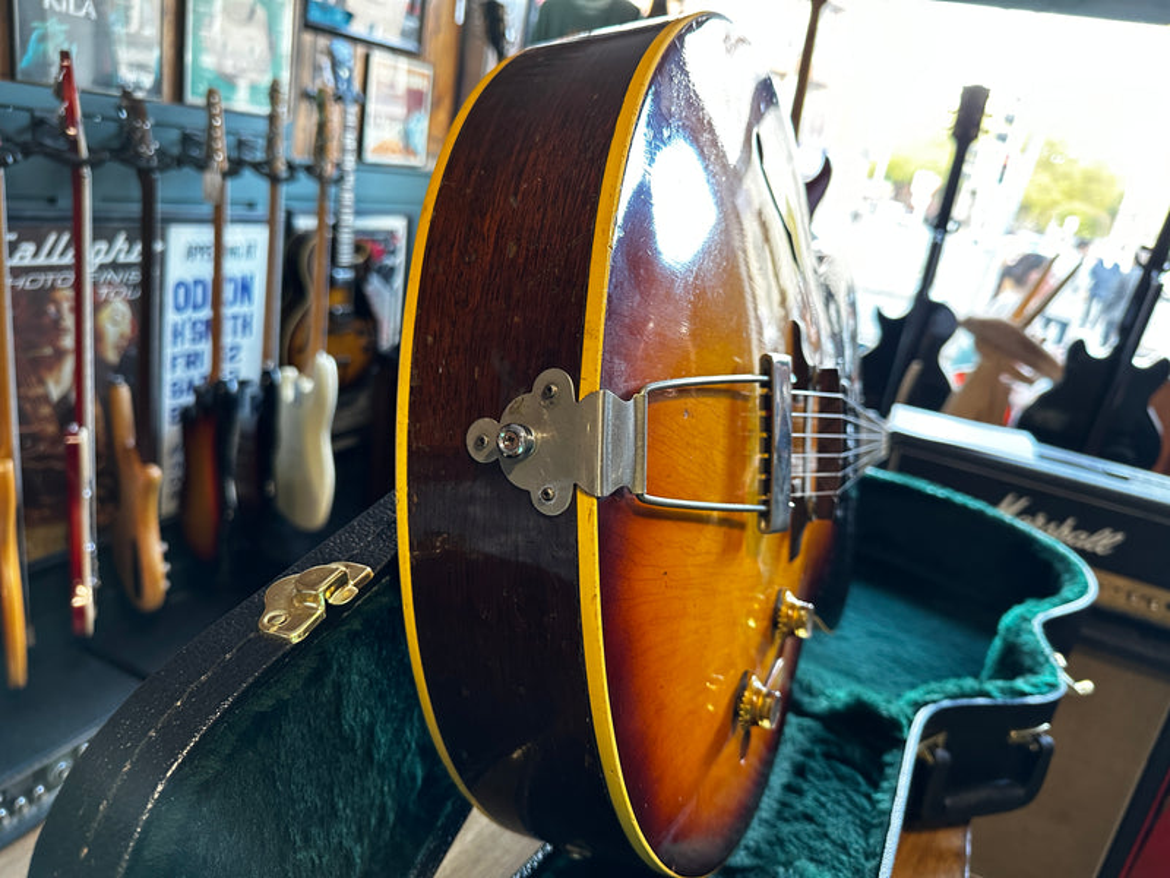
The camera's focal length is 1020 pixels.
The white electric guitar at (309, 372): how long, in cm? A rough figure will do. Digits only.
97
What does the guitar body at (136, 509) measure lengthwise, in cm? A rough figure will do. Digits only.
45
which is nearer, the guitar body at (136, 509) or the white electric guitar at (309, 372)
guitar body
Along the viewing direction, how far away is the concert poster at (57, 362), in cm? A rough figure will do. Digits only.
192
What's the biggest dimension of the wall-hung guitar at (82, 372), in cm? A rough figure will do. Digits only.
101
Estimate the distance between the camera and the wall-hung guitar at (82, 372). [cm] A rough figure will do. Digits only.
174
